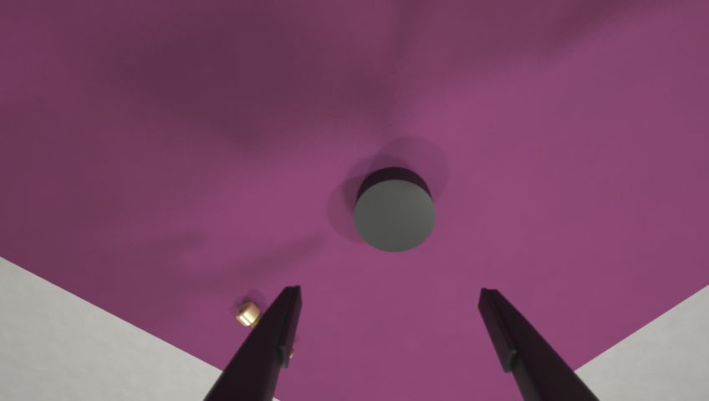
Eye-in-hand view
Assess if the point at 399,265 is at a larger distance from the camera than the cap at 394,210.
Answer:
Yes
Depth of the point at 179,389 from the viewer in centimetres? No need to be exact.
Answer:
139 cm
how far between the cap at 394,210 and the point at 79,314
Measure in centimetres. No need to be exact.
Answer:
153 cm
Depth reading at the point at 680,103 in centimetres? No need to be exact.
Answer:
18 cm
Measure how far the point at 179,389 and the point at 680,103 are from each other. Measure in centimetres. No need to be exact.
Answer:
171 cm
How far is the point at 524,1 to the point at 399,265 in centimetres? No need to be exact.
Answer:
17 cm
